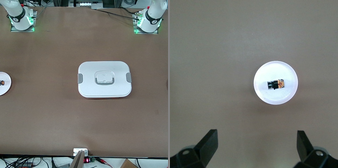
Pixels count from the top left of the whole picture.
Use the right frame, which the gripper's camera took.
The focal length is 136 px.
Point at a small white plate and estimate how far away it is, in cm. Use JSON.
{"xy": [275, 97], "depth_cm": 59.1}
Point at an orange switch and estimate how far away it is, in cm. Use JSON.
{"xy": [276, 84], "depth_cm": 55.4}
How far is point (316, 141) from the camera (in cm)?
62.3
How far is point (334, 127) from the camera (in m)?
0.612
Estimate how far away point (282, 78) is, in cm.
57.9
